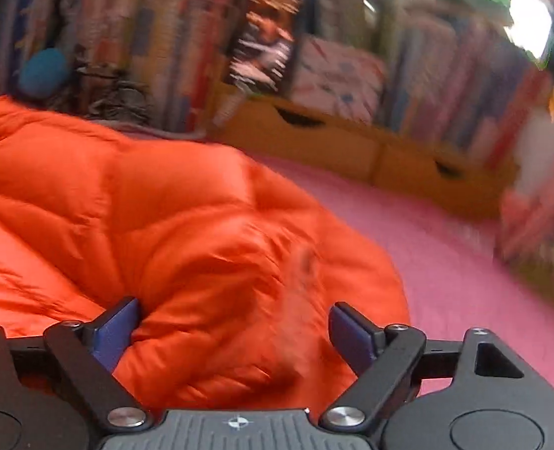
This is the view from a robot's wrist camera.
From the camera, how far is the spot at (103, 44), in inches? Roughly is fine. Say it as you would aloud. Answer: eighteen inches
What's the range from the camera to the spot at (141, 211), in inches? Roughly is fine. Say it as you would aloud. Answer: six inches
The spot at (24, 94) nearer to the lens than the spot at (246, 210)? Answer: no
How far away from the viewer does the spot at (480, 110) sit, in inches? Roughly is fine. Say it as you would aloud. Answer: twenty inches
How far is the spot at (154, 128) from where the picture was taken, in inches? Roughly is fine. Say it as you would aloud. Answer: twenty inches
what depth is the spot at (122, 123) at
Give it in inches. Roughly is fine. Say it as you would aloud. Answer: eighteen inches
